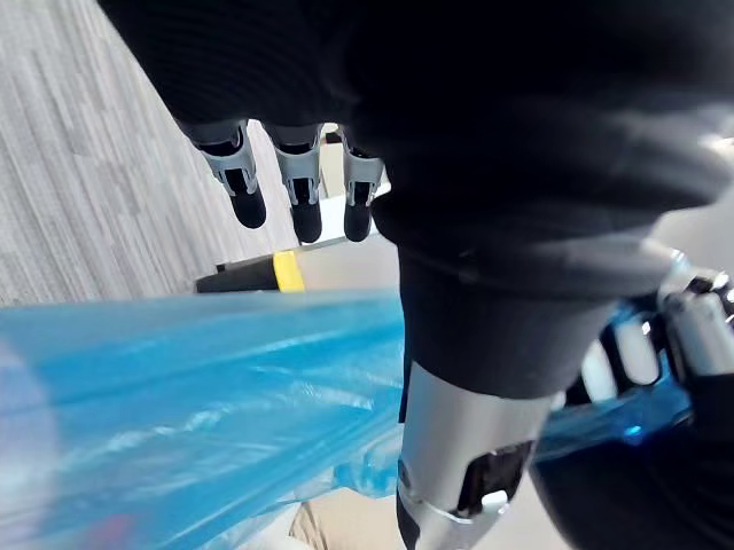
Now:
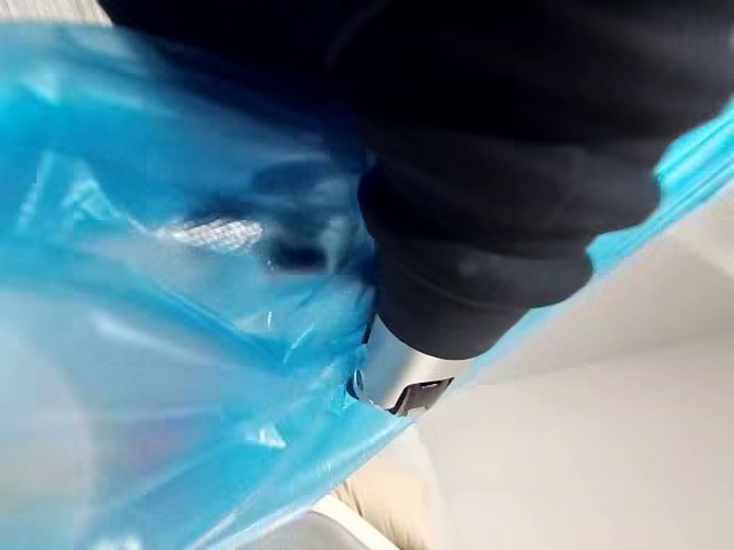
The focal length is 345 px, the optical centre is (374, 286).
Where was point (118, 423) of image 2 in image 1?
out of view
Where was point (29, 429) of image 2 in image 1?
out of view
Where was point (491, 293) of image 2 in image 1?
on the gripper
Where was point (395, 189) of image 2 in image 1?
on the gripper
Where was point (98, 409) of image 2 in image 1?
out of view
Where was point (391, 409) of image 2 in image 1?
on the gripper
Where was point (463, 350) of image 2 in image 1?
on the gripper
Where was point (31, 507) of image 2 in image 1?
out of view
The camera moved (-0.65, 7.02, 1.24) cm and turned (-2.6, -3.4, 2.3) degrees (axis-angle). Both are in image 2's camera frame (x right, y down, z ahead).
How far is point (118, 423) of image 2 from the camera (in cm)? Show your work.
Same point in image 1: out of view, so can't triangulate
Depth: about 10.1 cm
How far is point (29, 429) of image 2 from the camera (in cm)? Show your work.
Same point in image 1: out of view, so can't triangulate
Depth: about 9.0 cm
